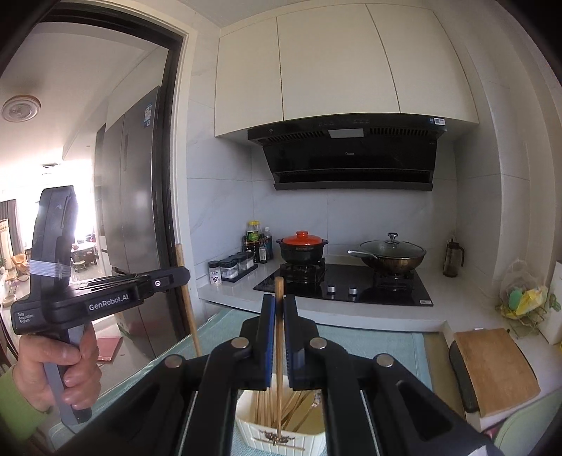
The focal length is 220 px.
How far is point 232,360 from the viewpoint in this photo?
6.7 cm

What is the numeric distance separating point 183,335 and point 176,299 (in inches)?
8.37

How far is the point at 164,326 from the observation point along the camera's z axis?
104.8cm

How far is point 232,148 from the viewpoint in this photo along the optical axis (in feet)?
3.664

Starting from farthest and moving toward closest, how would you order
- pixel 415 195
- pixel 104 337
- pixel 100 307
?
pixel 104 337
pixel 415 195
pixel 100 307

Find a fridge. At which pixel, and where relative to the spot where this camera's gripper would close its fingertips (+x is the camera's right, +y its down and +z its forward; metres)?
[137,228], offset (-0.752, -0.113, 0.852)

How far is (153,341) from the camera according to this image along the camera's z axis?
1195mm

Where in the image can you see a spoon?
(316, 400)

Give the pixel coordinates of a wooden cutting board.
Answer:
(492,368)

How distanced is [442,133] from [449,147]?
380mm

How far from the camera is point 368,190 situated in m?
1.082

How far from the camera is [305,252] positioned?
953mm

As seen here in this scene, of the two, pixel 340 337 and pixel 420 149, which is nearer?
pixel 340 337

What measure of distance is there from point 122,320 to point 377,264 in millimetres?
2032

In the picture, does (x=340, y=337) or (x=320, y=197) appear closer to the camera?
(x=340, y=337)

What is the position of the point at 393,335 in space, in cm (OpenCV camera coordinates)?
(38.3, 30.5, 58.9)

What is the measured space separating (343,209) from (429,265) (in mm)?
606

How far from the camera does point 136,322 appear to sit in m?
1.261

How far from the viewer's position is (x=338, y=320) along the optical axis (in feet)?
2.232

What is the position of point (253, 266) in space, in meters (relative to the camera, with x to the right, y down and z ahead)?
(-0.135, 0.130, 1.183)
